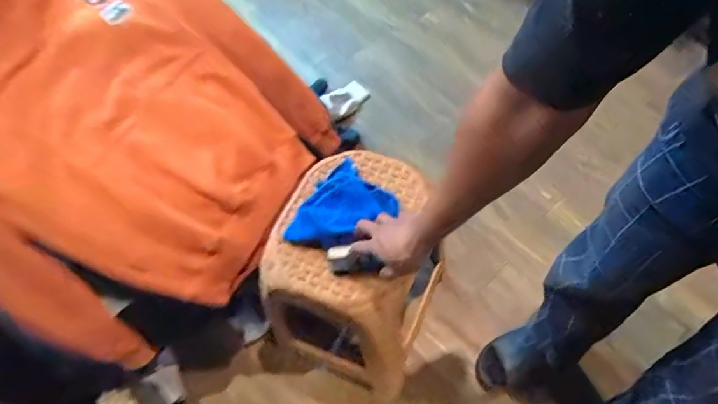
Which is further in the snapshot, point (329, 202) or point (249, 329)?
point (249, 329)

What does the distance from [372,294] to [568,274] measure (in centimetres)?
34.8

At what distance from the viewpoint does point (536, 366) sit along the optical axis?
0.981m

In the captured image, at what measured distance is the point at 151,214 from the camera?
79.5 centimetres

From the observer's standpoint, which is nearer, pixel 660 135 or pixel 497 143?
pixel 497 143

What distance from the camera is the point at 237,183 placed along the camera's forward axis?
0.832 metres

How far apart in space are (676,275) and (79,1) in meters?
1.072

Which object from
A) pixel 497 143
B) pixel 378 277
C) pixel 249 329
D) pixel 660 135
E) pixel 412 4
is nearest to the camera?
pixel 497 143

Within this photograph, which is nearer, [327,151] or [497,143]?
[497,143]

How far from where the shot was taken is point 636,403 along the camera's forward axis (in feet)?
2.500

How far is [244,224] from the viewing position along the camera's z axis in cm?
85.8

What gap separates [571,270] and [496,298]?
50.6 cm

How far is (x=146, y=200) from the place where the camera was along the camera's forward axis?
2.596ft

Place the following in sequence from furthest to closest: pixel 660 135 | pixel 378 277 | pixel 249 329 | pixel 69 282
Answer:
pixel 249 329 → pixel 69 282 → pixel 378 277 → pixel 660 135

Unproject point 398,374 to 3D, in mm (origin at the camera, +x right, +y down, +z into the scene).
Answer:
(95, 403, 1024)

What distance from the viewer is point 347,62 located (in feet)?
5.234

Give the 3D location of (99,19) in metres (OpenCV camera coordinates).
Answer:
(-0.433, -0.308, 0.815)

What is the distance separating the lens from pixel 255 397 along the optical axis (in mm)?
1096

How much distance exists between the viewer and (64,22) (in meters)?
0.852

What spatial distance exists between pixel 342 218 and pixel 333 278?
10.3cm

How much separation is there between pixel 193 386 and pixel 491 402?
2.319 ft

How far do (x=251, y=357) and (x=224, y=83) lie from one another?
643mm

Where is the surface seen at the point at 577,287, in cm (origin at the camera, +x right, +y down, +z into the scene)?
(36.4, 14.3, 70.3)
